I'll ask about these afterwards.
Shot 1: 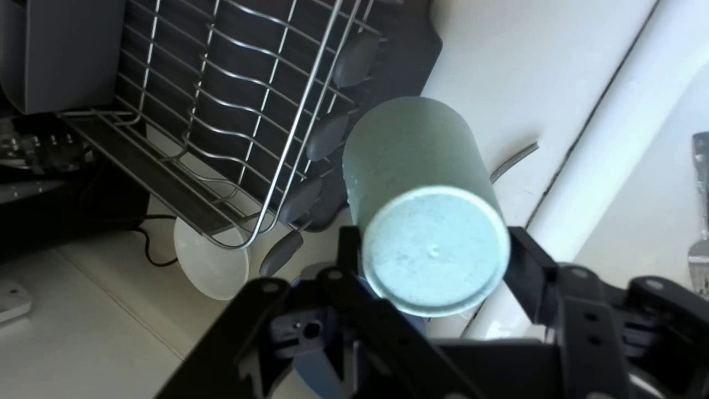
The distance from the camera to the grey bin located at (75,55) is 46.9 centimetres.
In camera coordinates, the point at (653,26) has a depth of 28.2 centimetres.
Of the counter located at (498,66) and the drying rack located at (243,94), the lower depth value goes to the counter.
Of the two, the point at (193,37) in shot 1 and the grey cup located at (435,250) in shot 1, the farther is the point at (193,37) in shot 1.
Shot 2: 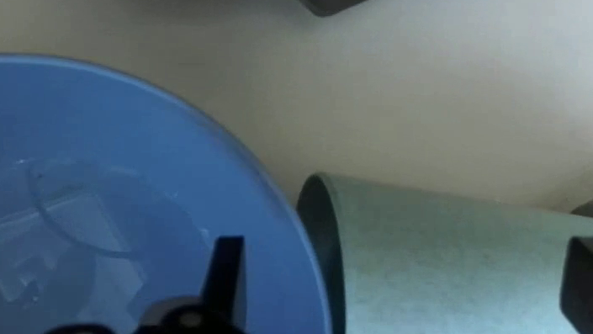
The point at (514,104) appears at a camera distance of 25.7 centimetres.
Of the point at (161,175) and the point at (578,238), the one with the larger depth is the point at (161,175).
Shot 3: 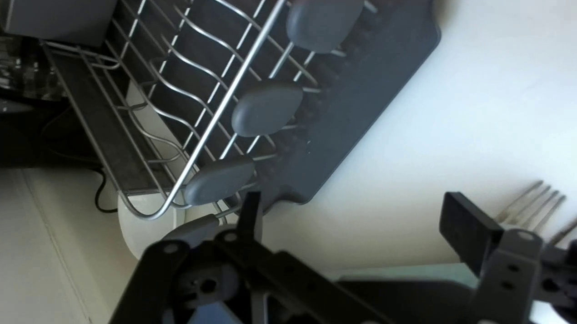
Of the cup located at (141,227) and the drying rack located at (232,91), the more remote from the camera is the cup.
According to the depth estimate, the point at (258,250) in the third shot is 10.6 centimetres from the camera.
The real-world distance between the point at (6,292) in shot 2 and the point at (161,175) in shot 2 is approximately 7.3 centimetres.
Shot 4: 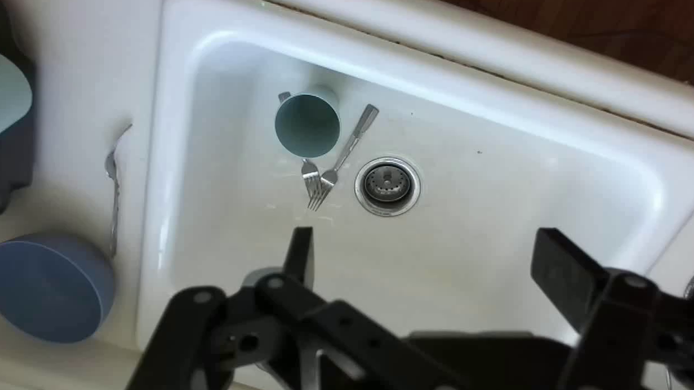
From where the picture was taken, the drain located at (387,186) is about 55.1 centimetres away.
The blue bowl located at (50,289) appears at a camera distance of 61.6 centimetres.
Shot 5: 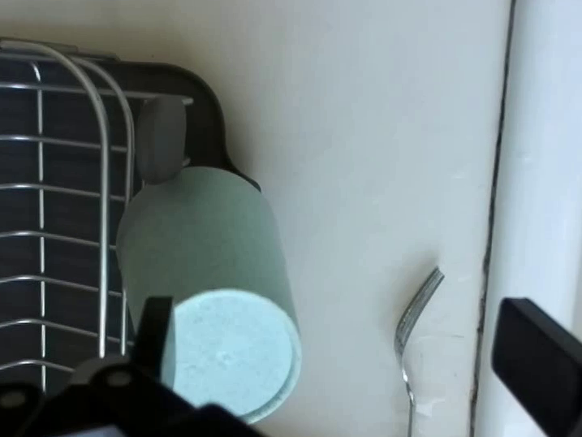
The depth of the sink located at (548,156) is 33.0 centimetres.
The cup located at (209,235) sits 23.1 centimetres from the camera.
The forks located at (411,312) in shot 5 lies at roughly 36.9 centimetres from the camera.
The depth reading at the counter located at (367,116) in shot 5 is 35.3 centimetres.
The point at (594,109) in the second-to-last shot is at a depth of 45.3 centimetres.
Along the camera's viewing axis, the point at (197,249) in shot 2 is 22.3 centimetres out.
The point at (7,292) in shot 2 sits 22.0 centimetres from the camera.
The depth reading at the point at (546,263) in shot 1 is 13.1 centimetres.
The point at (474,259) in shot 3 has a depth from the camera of 13.1 centimetres.
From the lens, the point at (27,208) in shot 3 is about 49.8 centimetres away.
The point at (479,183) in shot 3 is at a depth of 22.8 centimetres.
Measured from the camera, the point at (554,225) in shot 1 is 34.2 centimetres away.
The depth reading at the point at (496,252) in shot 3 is 9.7 centimetres.
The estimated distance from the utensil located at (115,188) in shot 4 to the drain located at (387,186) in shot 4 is 36.3 centimetres.
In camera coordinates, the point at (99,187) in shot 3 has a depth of 56.1 centimetres.
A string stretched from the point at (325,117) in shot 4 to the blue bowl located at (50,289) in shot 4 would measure 49.9 centimetres.
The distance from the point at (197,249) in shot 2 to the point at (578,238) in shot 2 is 12.7 centimetres.
